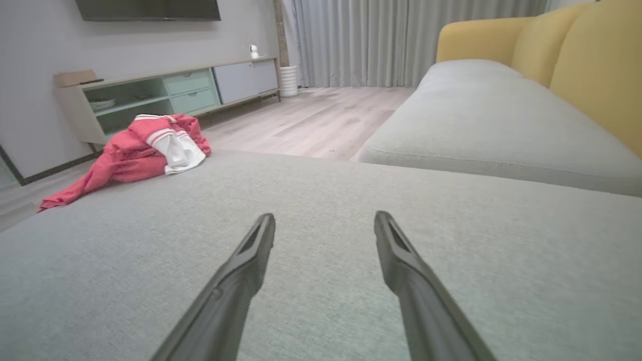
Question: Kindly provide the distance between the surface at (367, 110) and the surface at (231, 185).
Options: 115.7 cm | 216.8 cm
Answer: 216.8 cm

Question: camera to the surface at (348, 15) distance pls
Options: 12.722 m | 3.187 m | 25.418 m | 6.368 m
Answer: 3.187 m

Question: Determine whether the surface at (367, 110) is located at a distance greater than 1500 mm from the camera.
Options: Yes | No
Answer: Yes

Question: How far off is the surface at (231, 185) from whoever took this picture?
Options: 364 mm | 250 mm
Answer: 364 mm

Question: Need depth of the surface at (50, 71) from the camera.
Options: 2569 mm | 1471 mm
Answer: 1471 mm

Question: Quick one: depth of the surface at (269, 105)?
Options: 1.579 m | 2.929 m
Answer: 2.929 m

